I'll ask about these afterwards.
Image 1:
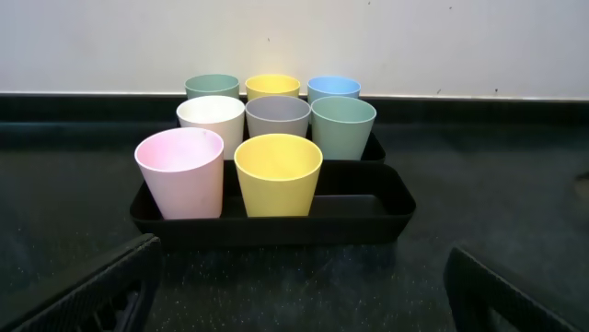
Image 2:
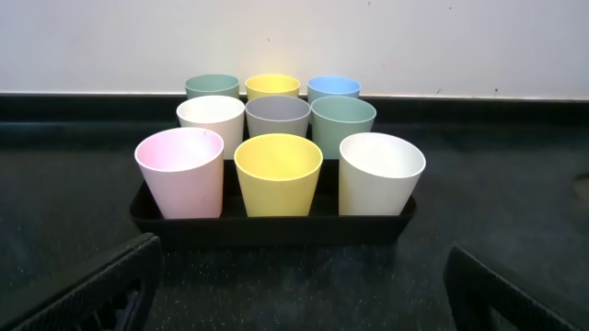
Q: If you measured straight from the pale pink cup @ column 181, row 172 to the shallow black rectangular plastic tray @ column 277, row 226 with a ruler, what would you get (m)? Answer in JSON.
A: {"value_m": 0.095}
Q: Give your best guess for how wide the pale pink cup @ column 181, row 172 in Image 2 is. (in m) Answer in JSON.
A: {"value_m": 0.067}
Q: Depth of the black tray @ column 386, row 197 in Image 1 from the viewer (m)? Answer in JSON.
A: {"value_m": 0.333}
